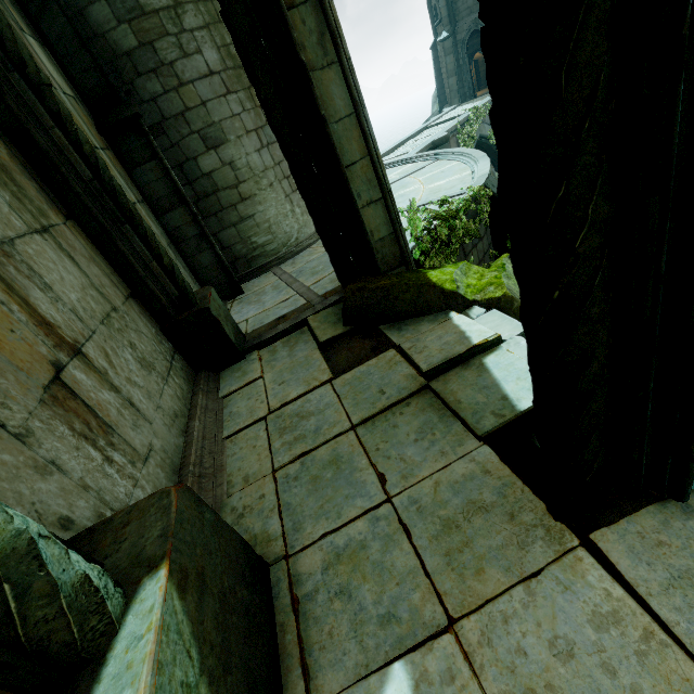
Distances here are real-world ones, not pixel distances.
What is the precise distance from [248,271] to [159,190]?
2.53 m

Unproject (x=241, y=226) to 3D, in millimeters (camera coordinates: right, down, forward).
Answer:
(-2554, -2921, 8383)

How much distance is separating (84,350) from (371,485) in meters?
2.54

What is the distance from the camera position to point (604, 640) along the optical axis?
1.51 metres

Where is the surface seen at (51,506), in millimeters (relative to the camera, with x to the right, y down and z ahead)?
(-1615, 874, 1896)

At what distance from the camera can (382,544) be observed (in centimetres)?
222

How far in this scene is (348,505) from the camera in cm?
252

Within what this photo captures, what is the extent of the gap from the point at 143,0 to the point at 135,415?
792cm

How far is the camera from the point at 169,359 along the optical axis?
4.30 metres

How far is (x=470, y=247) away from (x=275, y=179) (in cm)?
498

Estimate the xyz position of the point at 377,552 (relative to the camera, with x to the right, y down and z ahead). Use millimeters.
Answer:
(195, 1298, 2191)

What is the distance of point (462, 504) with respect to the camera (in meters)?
2.21

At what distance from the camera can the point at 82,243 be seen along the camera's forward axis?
12.2 ft

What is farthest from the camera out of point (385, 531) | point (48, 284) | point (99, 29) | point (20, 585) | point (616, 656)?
point (99, 29)

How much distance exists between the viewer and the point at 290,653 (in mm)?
1910

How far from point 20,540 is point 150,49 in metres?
8.80

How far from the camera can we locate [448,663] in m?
1.63

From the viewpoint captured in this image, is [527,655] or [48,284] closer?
[527,655]

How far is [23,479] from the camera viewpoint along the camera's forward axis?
5.99ft

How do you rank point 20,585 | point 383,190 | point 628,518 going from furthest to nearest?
point 383,190
point 628,518
point 20,585

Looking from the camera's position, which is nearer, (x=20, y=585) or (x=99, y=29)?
(x=20, y=585)

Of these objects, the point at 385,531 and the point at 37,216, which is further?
the point at 37,216

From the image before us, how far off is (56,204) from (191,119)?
4917mm
